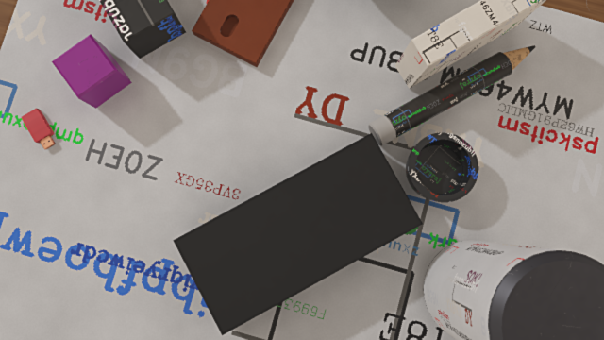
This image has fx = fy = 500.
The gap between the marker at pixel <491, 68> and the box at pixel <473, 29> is 0.9cm.
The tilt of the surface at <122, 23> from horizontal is 0°.
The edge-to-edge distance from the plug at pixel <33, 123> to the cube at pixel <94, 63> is 3.1cm.
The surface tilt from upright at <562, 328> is 90°.
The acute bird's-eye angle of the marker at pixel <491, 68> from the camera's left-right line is 29°.
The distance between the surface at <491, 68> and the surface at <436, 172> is 7.8cm.
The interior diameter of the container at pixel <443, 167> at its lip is 3.7cm.
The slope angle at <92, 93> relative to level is 89°.
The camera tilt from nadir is 6°.
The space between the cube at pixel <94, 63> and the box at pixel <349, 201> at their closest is 10.9cm.
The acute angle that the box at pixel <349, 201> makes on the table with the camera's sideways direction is 29°.
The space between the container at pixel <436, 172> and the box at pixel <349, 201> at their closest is 1.0cm.
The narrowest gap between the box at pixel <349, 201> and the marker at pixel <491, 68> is 0.5cm.
